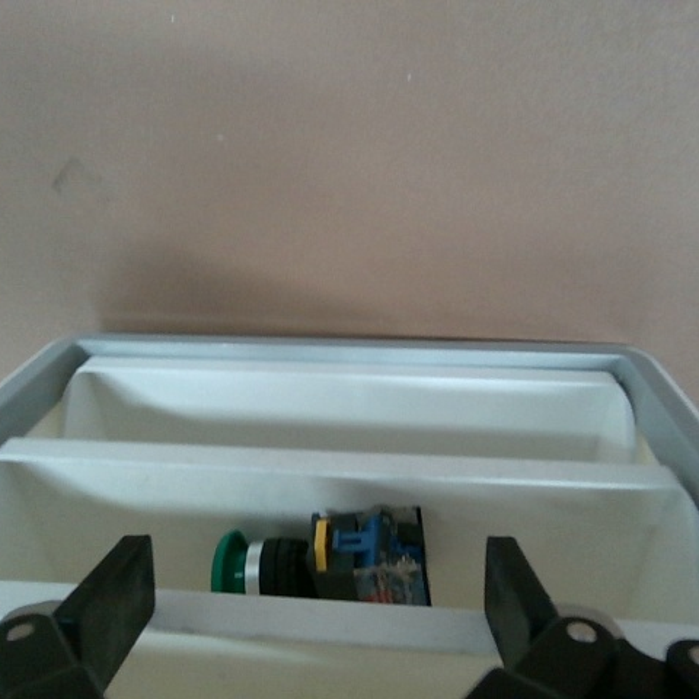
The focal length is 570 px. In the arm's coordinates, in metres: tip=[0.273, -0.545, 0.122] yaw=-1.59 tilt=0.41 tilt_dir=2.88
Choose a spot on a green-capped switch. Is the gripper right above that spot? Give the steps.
Green-capped switch: pixel (321, 562)
Spot straight below the gripper: (320, 569)
Offset right in the image ≈ -0.004 m
Offset up in the image ≈ -0.020 m
Image right, in the arm's axes = (cos(yaw), sin(yaw)) = (cos(-1.59), sin(-1.59)) = (-0.019, -1.000)
Image up, in the arm's axes = (-sin(yaw), cos(yaw)) = (1.000, -0.019)
Move = offset right · image right + offset up · image up = -0.004 · (-0.019, -1.000) + (-0.020) · (1.000, -0.019) = (-0.020, 0.004) m
New position = tip + move = (0.273, -0.545) + (-0.020, 0.004) = (0.253, -0.541) m
Distance to move = √((-0.020)² + 0.004²) = 0.02040 m
Lined up (within 0.02 m)? 0.02040 ≥ 0.02, so no
